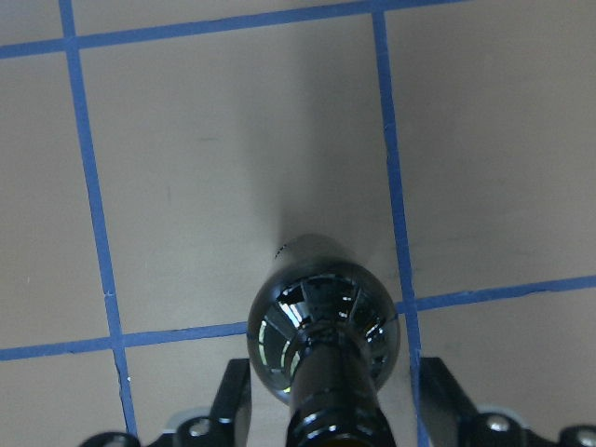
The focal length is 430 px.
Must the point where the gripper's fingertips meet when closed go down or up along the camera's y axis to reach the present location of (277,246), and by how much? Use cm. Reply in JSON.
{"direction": "up", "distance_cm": 3.9}

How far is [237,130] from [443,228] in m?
0.18

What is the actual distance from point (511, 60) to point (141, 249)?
1.090 feet

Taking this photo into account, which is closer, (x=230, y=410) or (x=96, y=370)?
(x=230, y=410)

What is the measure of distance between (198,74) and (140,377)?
9.87 inches

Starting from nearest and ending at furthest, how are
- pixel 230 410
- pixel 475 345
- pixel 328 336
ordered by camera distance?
pixel 230 410
pixel 328 336
pixel 475 345

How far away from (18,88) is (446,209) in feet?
1.16

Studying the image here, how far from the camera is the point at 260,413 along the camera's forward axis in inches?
14.18

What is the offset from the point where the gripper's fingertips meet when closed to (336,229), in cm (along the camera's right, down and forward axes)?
(1.6, -5.3, 18.9)

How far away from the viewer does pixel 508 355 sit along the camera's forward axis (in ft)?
1.18

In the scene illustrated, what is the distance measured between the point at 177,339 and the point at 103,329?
0.199 ft

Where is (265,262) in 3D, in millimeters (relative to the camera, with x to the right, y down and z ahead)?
(-30, 32, 351)

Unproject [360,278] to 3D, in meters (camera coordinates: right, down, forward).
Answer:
(0.026, 0.025, 0.193)

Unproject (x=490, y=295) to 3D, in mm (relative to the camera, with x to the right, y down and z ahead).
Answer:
(155, 60, 356)

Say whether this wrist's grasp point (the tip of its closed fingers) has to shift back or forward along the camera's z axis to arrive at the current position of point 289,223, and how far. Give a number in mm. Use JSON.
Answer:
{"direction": "forward", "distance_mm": 188}

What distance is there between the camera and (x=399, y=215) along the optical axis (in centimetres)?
34.9

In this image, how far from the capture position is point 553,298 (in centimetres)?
35.7

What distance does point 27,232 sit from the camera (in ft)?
1.13

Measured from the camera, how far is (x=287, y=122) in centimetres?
34.2

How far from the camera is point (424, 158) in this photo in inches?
13.62

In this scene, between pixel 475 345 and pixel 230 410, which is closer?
pixel 230 410

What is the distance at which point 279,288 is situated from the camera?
191 millimetres

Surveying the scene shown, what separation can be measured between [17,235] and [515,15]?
0.43 metres

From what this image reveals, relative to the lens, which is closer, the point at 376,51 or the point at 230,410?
the point at 230,410

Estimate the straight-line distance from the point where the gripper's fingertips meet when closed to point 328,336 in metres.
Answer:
0.02

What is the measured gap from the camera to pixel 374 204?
348 mm

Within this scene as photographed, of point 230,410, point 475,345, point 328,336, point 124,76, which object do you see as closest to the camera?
point 230,410
